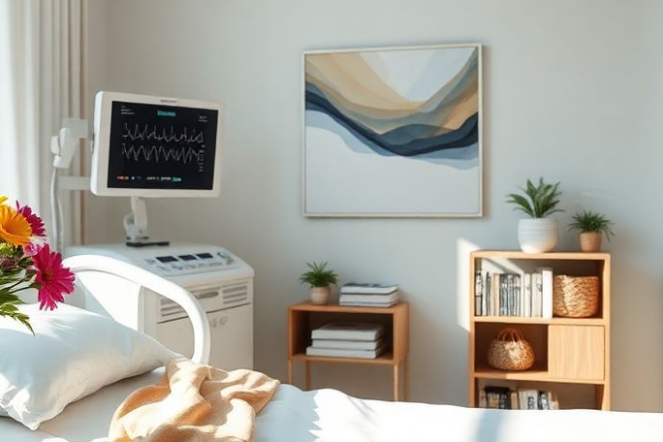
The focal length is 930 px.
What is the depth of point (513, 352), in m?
3.621
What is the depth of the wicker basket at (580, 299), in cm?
354.3
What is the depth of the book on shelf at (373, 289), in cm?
380.9
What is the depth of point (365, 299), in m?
3.777
